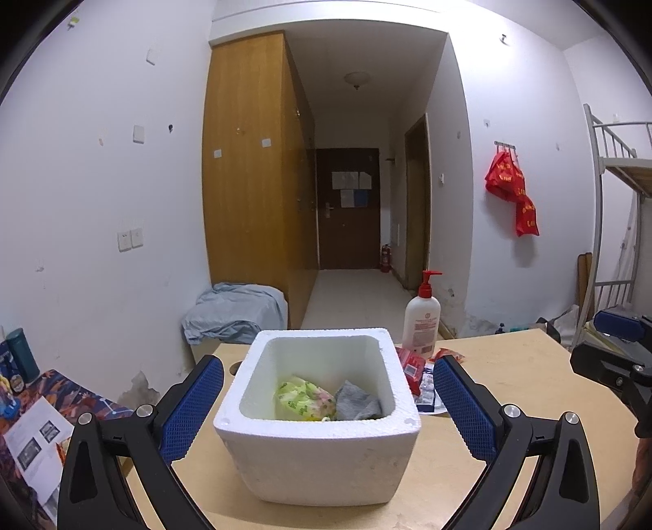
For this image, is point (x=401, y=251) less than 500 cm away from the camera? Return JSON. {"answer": true}
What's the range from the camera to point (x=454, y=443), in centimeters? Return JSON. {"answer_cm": 28.8}
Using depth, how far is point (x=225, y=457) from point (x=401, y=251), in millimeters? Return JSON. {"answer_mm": 3372}
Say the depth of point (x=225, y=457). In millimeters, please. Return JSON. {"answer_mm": 284}
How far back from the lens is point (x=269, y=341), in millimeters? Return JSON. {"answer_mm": 315}
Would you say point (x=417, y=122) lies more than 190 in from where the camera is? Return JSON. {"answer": false}
